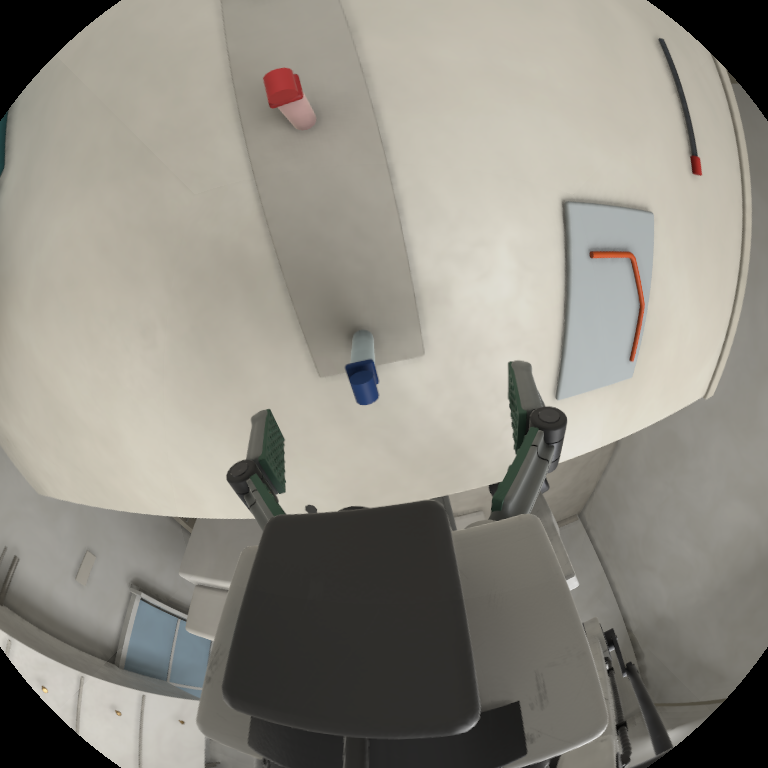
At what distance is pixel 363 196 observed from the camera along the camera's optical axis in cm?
17.4

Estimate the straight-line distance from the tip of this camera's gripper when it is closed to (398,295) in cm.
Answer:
10.3

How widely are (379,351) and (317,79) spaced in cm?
24.1

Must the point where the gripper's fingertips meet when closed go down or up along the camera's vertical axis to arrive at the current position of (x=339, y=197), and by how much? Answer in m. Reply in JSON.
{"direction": "up", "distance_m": 0.148}

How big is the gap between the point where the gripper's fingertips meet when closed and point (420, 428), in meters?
0.156

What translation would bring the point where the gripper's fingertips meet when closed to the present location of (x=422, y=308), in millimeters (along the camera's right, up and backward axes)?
(30, 75, -73)

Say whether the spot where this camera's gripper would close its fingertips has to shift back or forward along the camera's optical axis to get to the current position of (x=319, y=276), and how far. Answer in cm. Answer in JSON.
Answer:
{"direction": "forward", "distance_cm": 4.8}

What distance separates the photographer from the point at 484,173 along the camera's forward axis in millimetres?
167

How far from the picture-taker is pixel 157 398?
0.865ft

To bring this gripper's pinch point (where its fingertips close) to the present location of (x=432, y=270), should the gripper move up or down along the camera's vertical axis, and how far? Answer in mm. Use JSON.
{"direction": "up", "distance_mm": 103}

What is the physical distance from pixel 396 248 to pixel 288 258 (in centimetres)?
8.4

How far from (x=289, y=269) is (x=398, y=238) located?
0.088 metres

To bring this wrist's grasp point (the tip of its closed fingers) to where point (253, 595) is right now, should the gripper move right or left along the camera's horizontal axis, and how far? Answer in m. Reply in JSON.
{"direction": "left", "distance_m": 0.021}

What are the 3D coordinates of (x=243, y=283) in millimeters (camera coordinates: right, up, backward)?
(-119, 85, -207)

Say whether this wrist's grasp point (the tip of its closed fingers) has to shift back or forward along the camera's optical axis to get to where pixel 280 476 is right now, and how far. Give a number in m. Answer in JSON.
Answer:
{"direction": "back", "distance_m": 0.030}

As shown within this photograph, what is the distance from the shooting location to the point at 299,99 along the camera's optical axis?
0.091m

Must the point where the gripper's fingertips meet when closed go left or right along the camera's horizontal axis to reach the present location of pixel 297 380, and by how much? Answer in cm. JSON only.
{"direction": "left", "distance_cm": 8.6}

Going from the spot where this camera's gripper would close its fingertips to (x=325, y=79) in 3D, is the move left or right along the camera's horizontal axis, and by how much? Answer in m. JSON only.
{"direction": "left", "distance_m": 0.046}

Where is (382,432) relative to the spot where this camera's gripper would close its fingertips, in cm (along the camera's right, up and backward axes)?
(-0.5, -4.2, -14.6)

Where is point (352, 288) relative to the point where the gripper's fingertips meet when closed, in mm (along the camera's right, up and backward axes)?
(-28, 87, -55)
